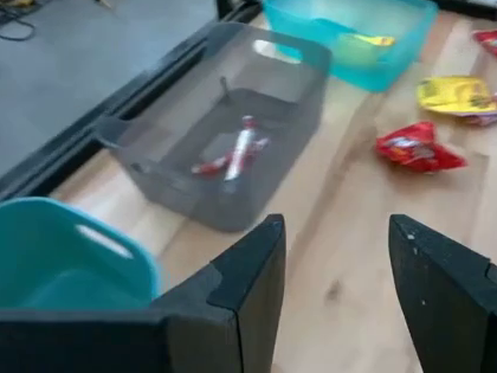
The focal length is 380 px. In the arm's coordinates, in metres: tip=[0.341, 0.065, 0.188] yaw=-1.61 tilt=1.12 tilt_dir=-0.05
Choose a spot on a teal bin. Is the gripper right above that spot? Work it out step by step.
Teal bin: at (36, 256)
Going straight down, the gripper lands: below the image
Gap right in the image ≈ -0.206 m
Gap up in the image ≈ 0.084 m
Image right, in the arm's axes = (cos(yaw), sin(yaw)) = (cos(-1.61), sin(-1.61)) = (-0.039, -0.999)
Image up, in the arm's axes = (-sin(yaw), cos(yaw)) = (0.999, -0.039)
Move = gap right × image right + gap up × image up = -0.206 × (-0.039, -0.999) + 0.084 × (0.999, -0.039) = (0.092, 0.203) m
Goal = tip + move = (0.341, 0.065) + (0.092, 0.203) = (0.433, 0.268) m
Length of the move = √(0.092² + 0.203²) = 0.223 m
Lined up (within 0.02 m)? 0.223 ≥ 0.02, so no
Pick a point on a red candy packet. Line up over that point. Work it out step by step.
Red candy packet: at (410, 147)
Going straight down, the gripper lands: below the image
Gap right in the image ≈ 0.091 m
Gap up in the image ≈ 0.201 m
Image right, in the arm's axes = (cos(yaw), sin(yaw)) = (cos(-1.61), sin(-1.61)) = (-0.039, -0.999)
Image up, in the arm's axes = (-sin(yaw), cos(yaw)) = (0.999, -0.039)
Move = gap right × image right + gap up × image up = 0.091 × (-0.039, -0.999) + 0.201 × (0.999, -0.039) = (0.197, -0.099) m
Goal = tip + move = (0.341, 0.065) + (0.197, -0.099) = (0.538, -0.034) m
Length of the move = √(0.197² + (-0.099)²) = 0.220 m
Lined up before the move (within 0.02 m)? 0.220 ≥ 0.02, so no
